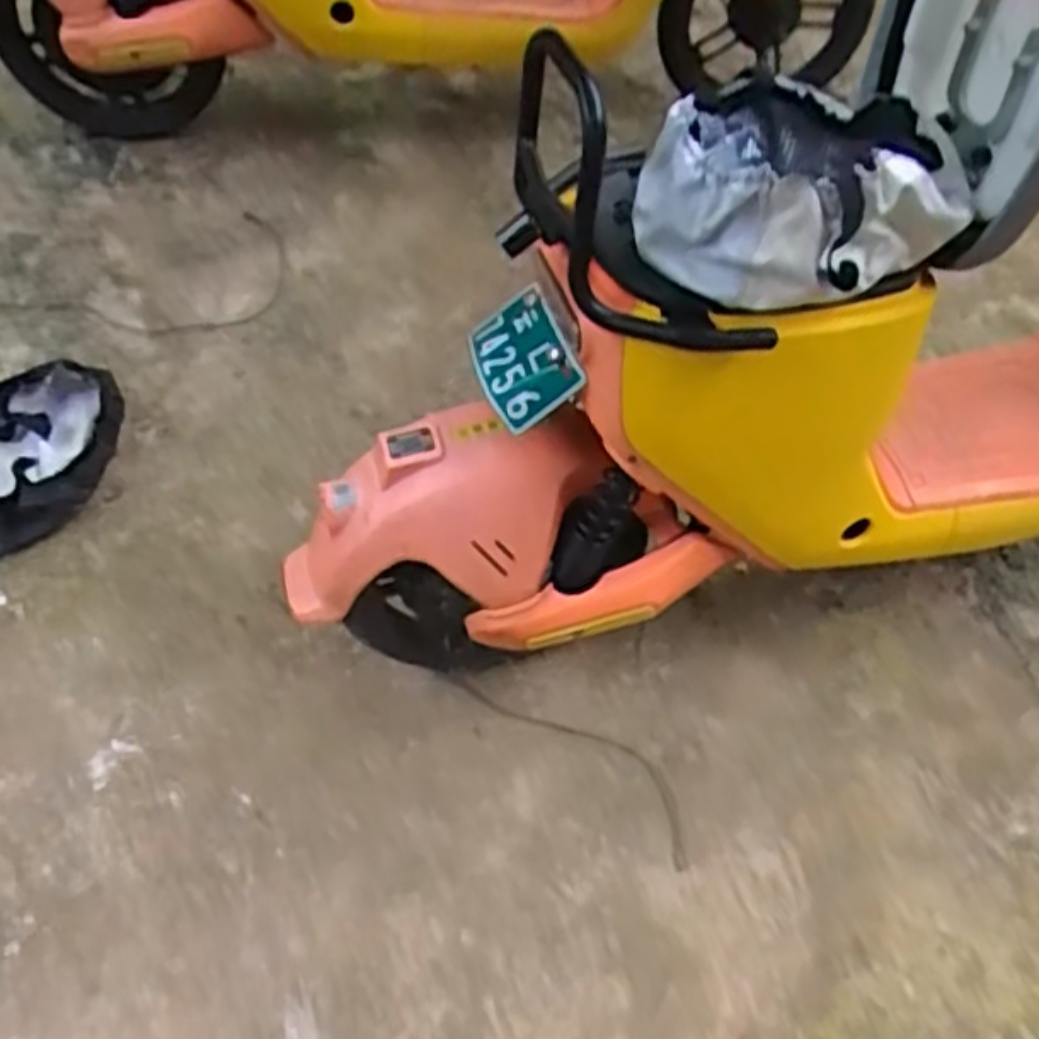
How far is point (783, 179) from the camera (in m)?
0.793
